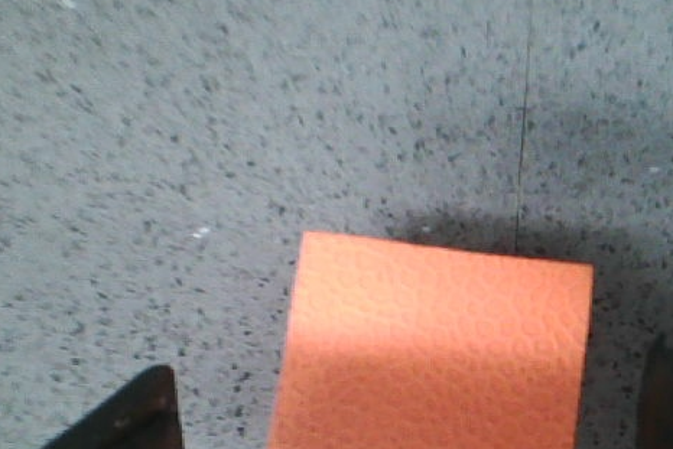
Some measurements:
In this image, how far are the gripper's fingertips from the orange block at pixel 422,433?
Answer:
25mm
